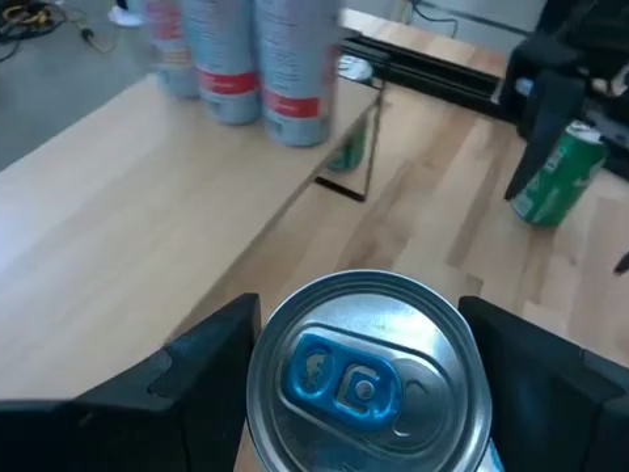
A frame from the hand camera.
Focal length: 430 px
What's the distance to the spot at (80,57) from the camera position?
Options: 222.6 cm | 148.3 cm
222.6 cm
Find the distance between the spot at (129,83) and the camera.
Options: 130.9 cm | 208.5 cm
208.5 cm
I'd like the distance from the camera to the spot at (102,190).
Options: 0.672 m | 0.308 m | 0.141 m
0.308 m
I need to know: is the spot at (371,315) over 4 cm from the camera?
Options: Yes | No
Yes
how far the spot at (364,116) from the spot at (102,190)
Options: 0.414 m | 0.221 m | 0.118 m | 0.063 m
0.221 m
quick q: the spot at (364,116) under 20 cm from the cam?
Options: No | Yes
No
